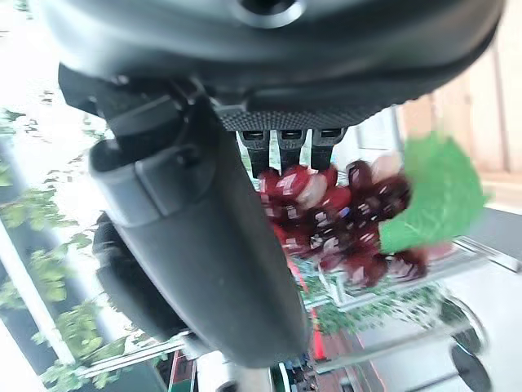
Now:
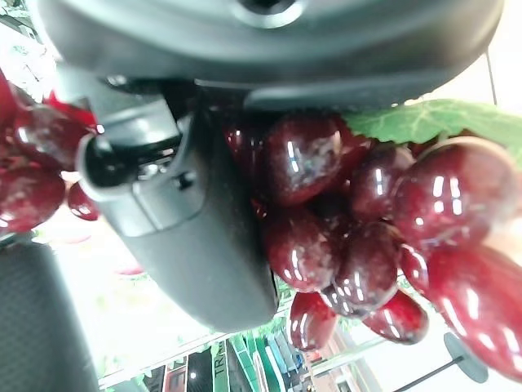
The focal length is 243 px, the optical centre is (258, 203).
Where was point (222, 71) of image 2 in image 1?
on the gripper
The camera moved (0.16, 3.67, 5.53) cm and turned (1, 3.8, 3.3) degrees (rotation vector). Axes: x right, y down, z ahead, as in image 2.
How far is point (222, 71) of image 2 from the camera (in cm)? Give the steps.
Same point in image 1: it moves with the camera, so can't triangulate
Depth by eye ~ 5.4 cm
